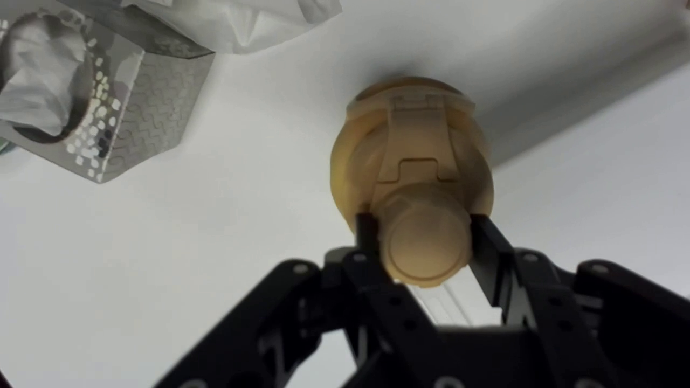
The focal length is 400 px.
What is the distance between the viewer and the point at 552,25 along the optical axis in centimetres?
36.0

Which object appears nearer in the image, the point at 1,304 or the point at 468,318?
the point at 468,318

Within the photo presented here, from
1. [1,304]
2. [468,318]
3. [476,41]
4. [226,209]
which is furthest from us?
[1,304]

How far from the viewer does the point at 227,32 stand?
0.367 metres

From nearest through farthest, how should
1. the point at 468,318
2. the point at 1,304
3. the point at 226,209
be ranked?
the point at 468,318 → the point at 226,209 → the point at 1,304

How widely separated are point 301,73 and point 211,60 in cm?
8.5

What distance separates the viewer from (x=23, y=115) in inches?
10.13

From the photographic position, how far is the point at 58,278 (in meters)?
0.489

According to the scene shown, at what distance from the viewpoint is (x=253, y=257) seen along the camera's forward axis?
0.462m

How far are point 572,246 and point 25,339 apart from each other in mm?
661

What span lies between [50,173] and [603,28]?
580 millimetres

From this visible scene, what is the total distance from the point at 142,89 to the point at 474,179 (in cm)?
23.8

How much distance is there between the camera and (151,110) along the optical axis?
309 millimetres

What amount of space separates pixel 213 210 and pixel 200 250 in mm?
55

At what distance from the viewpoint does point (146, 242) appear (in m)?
0.463

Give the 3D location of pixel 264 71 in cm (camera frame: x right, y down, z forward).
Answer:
(-8.1, -12.2, 38.8)

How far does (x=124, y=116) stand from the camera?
279 mm

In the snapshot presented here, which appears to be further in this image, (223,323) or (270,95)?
(270,95)

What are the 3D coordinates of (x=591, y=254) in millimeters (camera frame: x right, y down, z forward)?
(195, 48, 318)

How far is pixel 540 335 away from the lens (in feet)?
0.279

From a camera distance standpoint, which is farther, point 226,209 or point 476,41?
point 226,209

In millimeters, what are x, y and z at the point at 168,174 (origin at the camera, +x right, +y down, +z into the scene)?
(-195, -22, 432)

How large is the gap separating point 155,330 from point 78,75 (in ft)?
1.165
